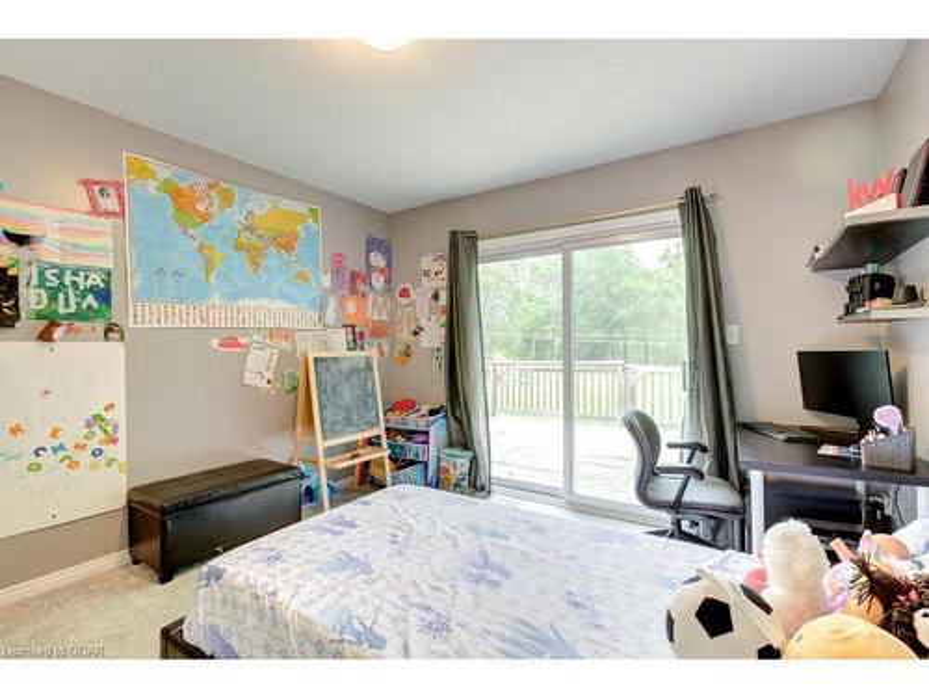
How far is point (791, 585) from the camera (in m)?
0.898
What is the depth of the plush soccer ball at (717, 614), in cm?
80.5
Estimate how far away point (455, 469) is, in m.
3.443
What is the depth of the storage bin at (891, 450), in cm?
159.7
